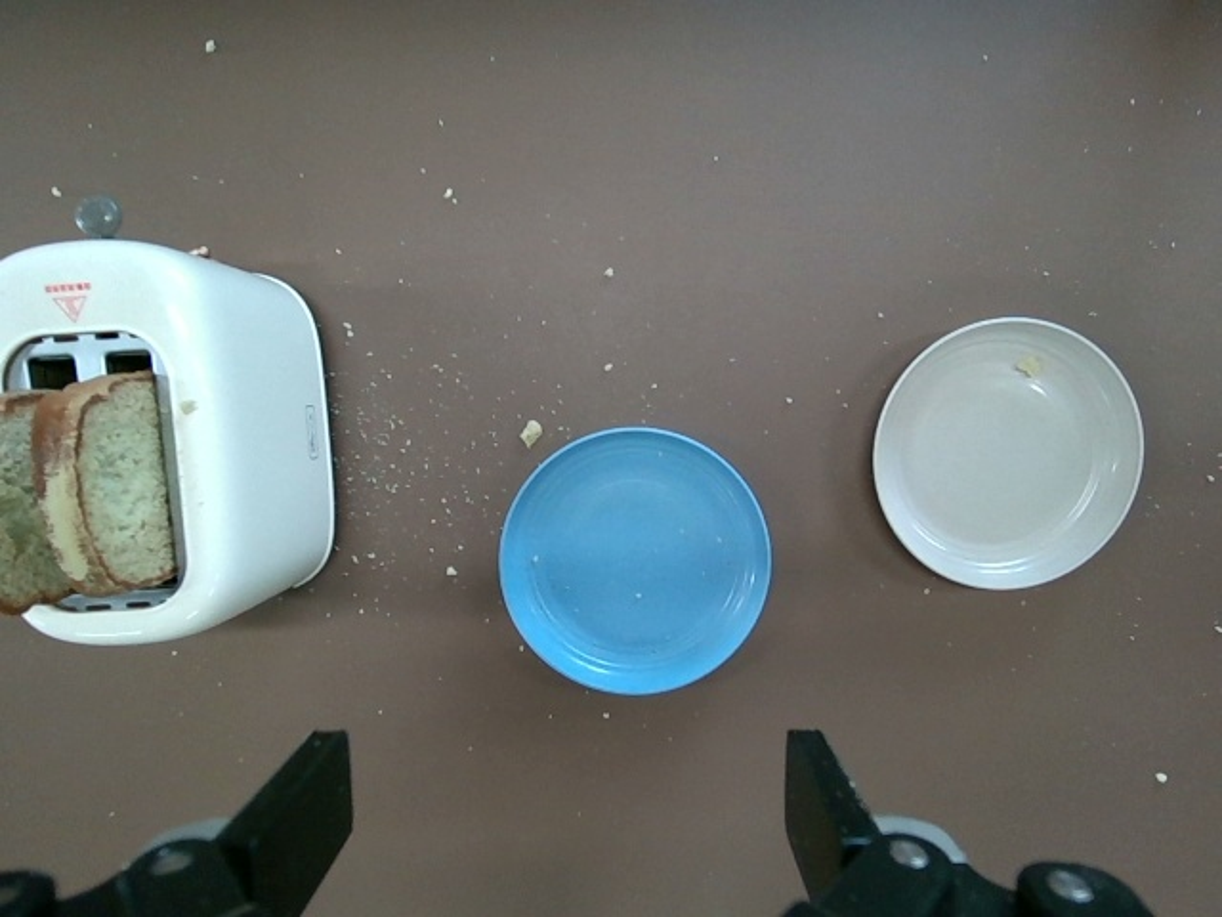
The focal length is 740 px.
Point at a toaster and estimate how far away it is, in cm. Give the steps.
Position in the image: (90, 306)
Edge pixels: (149, 245), (187, 634)
Apparent size = √((187 − 149)² + (634 − 245)²) = 391 px
True size ≈ 21.3 cm
Depth = focal length × true size ÷ apparent size = 740 × 21.3 ÷ 391 = 40.3 cm
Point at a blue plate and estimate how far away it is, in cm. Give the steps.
Position in the image: (634, 543)
Edge pixels: (501, 561), (770, 561)
Apparent size = 770 − 501 = 269 px
True size ≈ 19.7 cm
Depth = focal length × true size ÷ apparent size = 740 × 19.7 ÷ 269 = 54.2 cm
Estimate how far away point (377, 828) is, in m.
0.582
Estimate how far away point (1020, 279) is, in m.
0.542
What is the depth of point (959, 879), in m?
0.100
